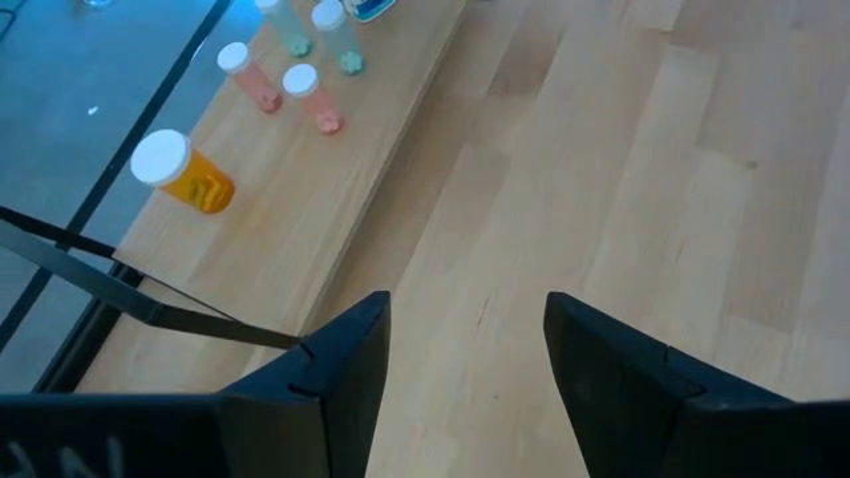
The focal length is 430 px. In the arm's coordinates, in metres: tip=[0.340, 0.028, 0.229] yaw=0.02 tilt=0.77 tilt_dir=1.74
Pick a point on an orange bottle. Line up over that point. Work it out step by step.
Orange bottle: at (169, 166)
Where the gripper would land: (488, 393)
Offset right in the picture ≈ -0.220 m
Offset up in the picture ≈ 0.150 m
Picture right, in the arm's axes = (cos(yaw), sin(yaw)) = (cos(0.02), sin(0.02)) = (1.000, 0.020)
Picture up, in the arm's axes = (-sin(yaw), cos(yaw)) = (-0.020, 1.000)
Move = offset right · picture right + offset up · picture up = -0.220 · (1.000, 0.020) + 0.150 · (-0.020, 1.000) = (-0.223, 0.146) m
Target = tip + move = (0.340, 0.028) + (-0.223, 0.146) = (0.117, 0.174) m
Length of the move = √((-0.223)² + 0.146²) = 0.267 m
Lined up already (within 0.02 m)? 0.267 ≥ 0.02, so no
